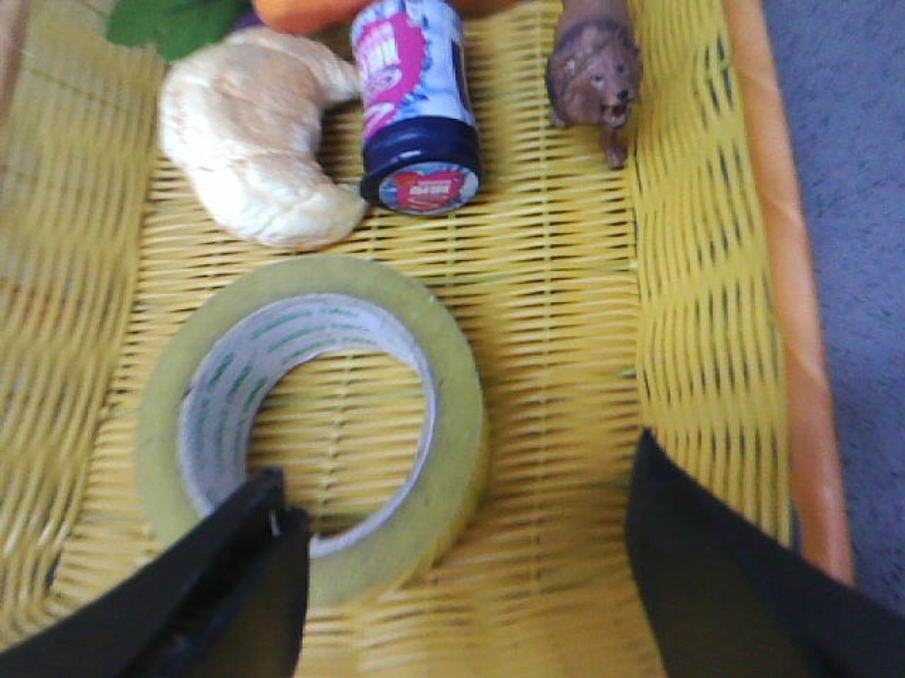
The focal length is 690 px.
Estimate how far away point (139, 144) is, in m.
0.32
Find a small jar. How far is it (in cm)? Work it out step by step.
Pixel: (419, 144)
Endpoints: (365, 110), (468, 103)
Apparent size = sqrt((468 - 365)**2 + (110 - 103)**2) = 103 px
Physical size ~ 4.1 cm
Distance from the camera = focal length * physical size / apparent size = 690 * 4.1 / 103 = 27.5 cm
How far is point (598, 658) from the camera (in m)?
0.22
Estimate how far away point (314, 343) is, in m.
0.27
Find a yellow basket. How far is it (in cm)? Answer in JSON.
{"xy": [637, 297], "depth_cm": 27.4}
